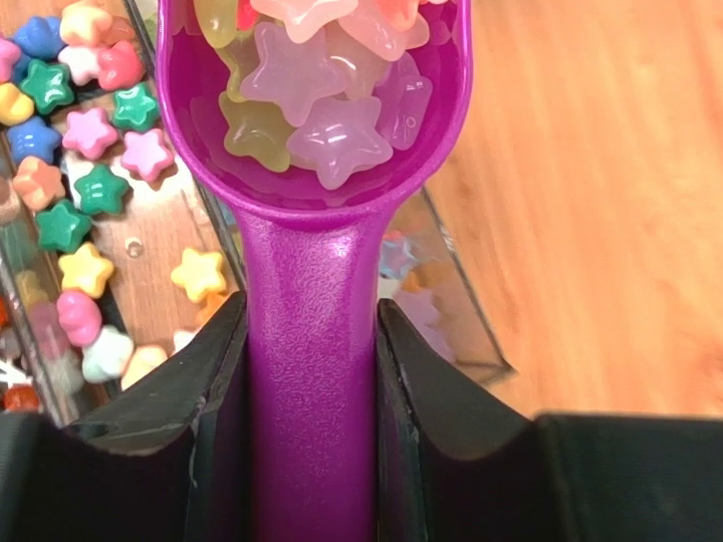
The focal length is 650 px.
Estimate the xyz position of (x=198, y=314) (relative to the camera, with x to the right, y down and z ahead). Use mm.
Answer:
(-74, 20, 290)

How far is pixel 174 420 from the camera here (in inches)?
3.20

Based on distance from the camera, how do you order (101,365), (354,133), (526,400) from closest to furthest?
(354,133) < (101,365) < (526,400)

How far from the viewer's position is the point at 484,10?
33.7cm

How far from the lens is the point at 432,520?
0.061 m

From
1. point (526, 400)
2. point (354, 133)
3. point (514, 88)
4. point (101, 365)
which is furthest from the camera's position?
point (514, 88)

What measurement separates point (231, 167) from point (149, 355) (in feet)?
0.628

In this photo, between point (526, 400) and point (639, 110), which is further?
point (639, 110)

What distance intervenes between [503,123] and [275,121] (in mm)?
250

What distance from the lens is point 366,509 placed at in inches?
4.27

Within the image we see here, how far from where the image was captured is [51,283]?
0.273 metres

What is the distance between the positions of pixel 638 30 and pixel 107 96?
0.276 meters

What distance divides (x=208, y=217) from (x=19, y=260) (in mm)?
83

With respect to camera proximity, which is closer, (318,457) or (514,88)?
(318,457)

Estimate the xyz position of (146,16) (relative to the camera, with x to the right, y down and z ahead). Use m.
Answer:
(-0.100, -0.118, 0.288)

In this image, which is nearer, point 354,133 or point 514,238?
point 354,133

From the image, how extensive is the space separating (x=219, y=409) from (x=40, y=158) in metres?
0.240

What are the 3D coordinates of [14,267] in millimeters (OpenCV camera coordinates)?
(-135, -1, 242)

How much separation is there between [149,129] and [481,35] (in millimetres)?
175

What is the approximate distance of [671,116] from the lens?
0.346 metres

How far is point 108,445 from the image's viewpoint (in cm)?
6.7

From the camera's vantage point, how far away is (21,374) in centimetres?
26.6

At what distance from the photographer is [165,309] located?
0.949 feet
